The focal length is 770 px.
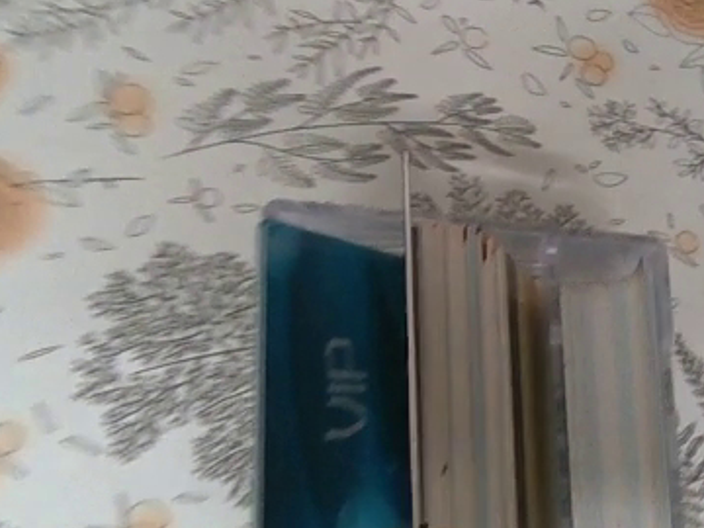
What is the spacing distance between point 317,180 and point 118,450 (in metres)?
0.092

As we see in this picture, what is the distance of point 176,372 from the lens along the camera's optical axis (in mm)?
208

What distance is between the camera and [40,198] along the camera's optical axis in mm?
214

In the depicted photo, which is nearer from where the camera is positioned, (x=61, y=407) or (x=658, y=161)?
(x=61, y=407)

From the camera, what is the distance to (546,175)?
0.776 ft

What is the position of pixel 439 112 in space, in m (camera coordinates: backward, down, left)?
(-0.236, -0.047, -0.027)

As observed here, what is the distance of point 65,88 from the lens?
0.222 meters

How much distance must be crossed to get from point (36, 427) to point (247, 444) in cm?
5.4

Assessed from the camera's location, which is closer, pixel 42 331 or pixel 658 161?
pixel 42 331

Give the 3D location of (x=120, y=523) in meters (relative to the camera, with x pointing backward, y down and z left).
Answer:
(-0.198, 0.066, 0.059)

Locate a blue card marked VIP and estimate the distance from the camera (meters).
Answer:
(333, 399), 0.156 meters

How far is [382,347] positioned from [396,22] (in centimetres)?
12.1

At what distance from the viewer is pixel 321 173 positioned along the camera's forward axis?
8.92 inches

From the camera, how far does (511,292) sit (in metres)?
0.160

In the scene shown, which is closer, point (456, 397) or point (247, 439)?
point (456, 397)

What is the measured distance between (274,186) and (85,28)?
0.234ft

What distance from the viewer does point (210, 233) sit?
0.218 m

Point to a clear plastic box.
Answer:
(616,399)

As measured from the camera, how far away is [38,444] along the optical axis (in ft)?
0.656
